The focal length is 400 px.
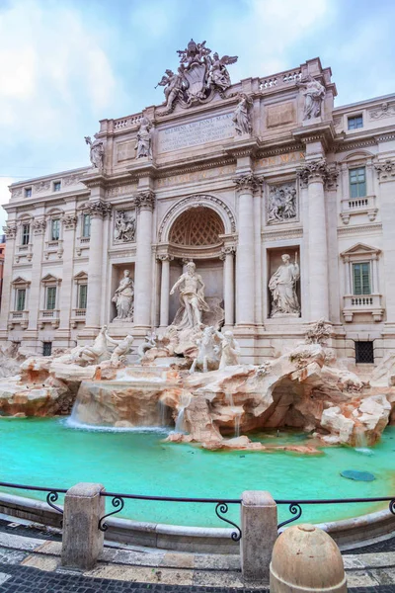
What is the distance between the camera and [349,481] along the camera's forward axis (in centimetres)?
716

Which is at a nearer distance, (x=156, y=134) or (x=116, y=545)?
(x=116, y=545)

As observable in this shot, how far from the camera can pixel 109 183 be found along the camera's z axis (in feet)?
77.0

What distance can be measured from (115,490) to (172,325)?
13.9 metres

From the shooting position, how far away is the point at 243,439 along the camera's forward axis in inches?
398

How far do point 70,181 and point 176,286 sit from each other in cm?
1192

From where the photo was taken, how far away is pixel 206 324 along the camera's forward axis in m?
20.7

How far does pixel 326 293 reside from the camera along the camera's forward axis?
1742 cm

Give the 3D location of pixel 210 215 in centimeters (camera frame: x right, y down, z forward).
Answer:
(72, -434, 2172)

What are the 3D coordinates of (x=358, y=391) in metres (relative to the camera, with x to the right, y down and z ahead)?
(5.29, 3.12, 13.20)

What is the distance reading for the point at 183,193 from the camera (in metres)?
21.4

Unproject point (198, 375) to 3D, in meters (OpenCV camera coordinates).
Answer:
(0.05, 2.55, 13.10)

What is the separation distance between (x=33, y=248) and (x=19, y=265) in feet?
4.95

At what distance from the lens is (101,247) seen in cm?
2312

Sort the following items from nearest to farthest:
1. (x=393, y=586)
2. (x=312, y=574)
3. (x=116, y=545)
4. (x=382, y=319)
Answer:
(x=312, y=574) < (x=393, y=586) < (x=116, y=545) < (x=382, y=319)

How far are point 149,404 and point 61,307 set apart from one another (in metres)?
14.3

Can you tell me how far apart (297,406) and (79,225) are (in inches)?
719

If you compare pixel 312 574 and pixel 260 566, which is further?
pixel 260 566

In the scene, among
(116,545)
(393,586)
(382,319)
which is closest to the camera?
(393,586)

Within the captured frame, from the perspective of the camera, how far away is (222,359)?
13719 mm

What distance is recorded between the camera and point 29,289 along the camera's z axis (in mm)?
26250

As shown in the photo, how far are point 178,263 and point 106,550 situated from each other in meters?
19.0

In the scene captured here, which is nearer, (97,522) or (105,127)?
(97,522)
